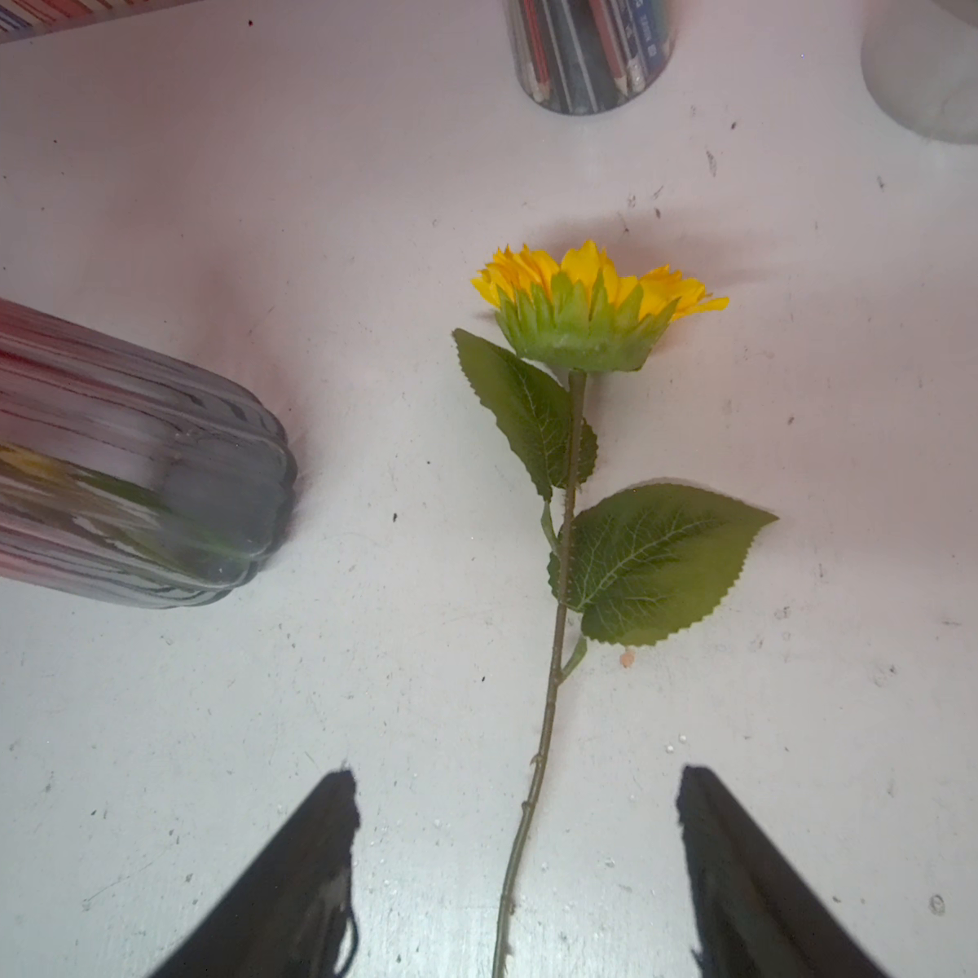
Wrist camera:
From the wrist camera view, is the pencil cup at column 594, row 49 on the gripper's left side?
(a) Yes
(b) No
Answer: (b) No
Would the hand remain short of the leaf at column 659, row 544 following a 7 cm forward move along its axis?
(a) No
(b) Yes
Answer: (b) Yes
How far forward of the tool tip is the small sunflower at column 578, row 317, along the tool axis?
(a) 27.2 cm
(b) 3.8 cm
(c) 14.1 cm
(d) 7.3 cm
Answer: (c) 14.1 cm
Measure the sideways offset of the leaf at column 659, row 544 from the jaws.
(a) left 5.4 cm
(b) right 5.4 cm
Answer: (b) right 5.4 cm
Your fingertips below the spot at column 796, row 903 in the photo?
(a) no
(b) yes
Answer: (a) no
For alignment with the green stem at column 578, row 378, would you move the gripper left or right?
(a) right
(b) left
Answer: (a) right
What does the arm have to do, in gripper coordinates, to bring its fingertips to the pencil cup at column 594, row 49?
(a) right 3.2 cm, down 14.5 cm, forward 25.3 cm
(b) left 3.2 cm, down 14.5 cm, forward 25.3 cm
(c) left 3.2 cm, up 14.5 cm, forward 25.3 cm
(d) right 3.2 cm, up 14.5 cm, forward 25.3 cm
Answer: (d) right 3.2 cm, up 14.5 cm, forward 25.3 cm
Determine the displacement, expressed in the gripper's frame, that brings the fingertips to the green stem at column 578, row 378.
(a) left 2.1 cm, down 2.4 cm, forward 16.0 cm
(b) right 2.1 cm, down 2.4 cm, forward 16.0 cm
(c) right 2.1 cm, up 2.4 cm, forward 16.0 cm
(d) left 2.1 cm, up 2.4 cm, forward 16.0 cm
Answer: (c) right 2.1 cm, up 2.4 cm, forward 16.0 cm
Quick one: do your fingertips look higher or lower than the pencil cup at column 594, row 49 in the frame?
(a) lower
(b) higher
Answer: (a) lower
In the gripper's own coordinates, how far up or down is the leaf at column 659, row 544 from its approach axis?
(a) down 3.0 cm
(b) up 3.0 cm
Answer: (a) down 3.0 cm
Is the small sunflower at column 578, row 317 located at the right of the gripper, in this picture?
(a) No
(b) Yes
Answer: (b) Yes
